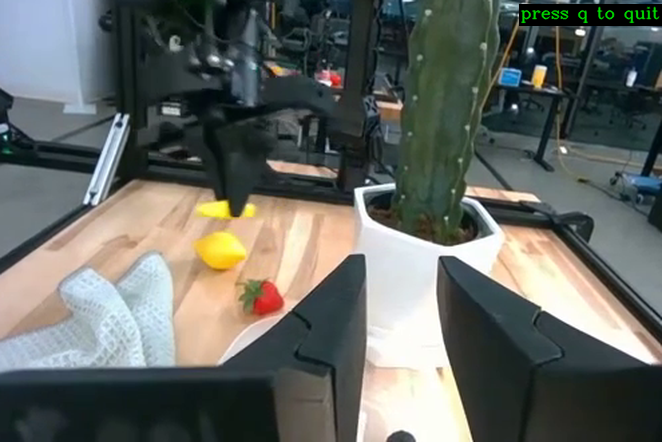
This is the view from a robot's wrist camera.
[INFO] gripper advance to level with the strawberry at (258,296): 285 mm.
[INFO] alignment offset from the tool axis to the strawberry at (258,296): 125 mm to the left, then 192 mm down.
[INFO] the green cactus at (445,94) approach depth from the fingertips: 260 mm.
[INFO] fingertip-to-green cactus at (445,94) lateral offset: 49 mm to the right.
